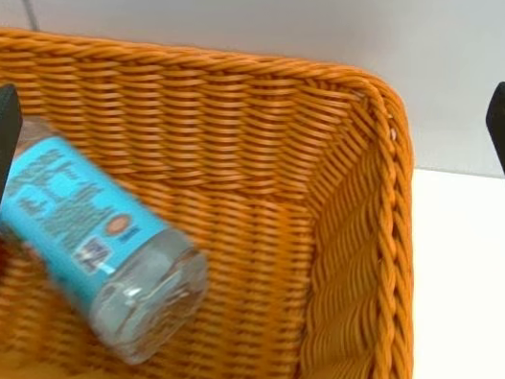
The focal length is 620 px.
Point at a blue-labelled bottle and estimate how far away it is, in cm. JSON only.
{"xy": [87, 232], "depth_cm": 29.1}
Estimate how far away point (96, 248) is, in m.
0.286
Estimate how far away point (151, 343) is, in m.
0.300
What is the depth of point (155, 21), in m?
0.333
